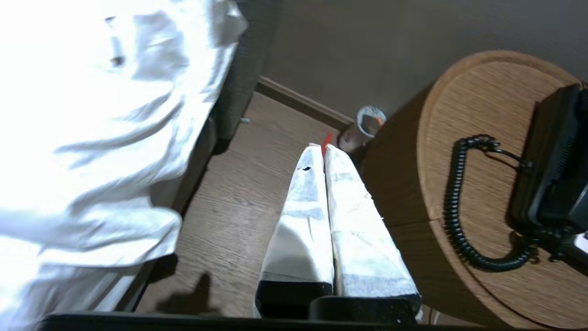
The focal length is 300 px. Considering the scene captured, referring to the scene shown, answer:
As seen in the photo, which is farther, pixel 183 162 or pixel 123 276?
pixel 123 276

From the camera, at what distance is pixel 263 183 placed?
3.113ft

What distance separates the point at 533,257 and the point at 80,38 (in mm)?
553

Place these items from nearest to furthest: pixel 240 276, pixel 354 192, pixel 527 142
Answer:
pixel 354 192
pixel 527 142
pixel 240 276

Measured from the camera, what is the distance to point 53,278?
285mm

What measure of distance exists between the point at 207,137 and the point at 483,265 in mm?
558

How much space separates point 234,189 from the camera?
923 millimetres

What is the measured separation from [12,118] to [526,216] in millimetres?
527

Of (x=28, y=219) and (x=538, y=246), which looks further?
(x=538, y=246)

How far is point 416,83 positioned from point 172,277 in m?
0.833

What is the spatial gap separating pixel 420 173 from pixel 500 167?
0.130 metres

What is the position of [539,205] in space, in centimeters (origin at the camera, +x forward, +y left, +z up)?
(35.1, -29.3, -4.3)

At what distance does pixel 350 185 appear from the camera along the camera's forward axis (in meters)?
0.105

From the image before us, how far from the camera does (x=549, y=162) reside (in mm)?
364

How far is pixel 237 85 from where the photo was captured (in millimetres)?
571

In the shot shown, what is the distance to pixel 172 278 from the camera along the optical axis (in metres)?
0.821

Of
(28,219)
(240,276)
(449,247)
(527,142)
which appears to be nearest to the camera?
(28,219)

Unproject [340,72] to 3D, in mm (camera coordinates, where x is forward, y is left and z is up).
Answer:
(822, -127, 267)

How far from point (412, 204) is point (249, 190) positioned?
62.9 centimetres

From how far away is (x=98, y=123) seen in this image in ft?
0.876

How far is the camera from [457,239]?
0.339 metres

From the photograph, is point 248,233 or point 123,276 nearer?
point 123,276

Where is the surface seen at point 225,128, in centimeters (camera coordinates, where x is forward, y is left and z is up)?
(73.6, 17.1, 10.3)
